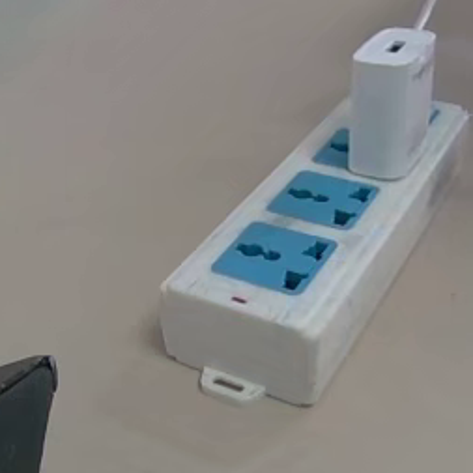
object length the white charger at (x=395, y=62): 6 cm.
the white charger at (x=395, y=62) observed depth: 26 cm.
